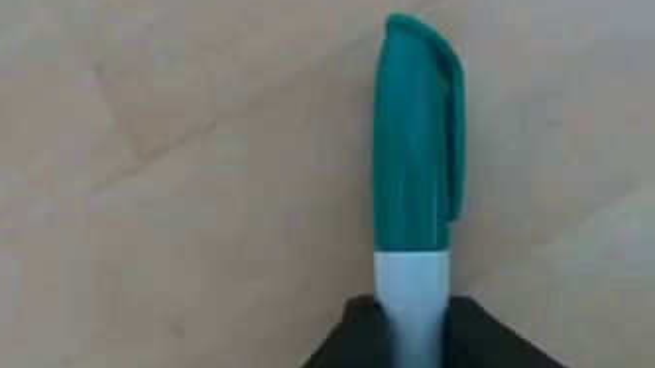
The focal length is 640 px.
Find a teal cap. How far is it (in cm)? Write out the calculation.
Location: (417, 105)
Edges: (417, 20), (417, 250)
Size in pixels = 250 − 20 = 230 px
Physical size ≈ 3.5 cm
Distance from the camera = focal length × physical size / size in pixels = 640 × 3.5 / 230 = 9.7 cm
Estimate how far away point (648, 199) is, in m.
0.107
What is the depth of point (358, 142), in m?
0.110
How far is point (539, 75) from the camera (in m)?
0.109
